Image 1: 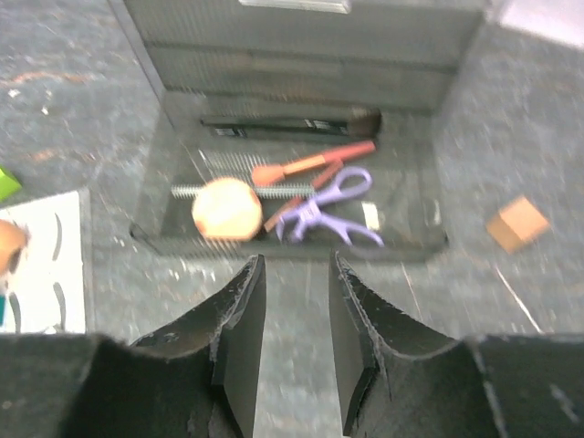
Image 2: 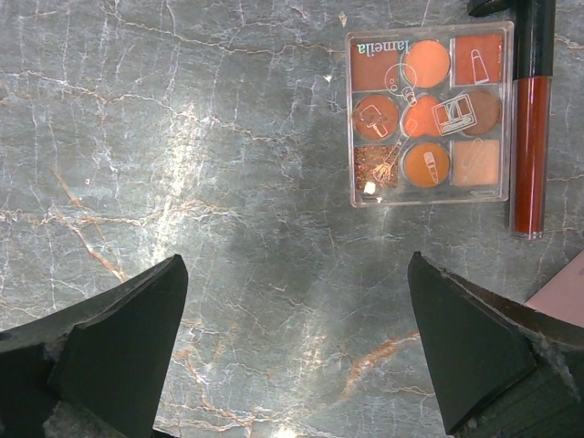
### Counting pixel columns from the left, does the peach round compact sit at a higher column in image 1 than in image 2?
no

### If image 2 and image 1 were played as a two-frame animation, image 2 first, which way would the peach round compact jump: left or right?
left

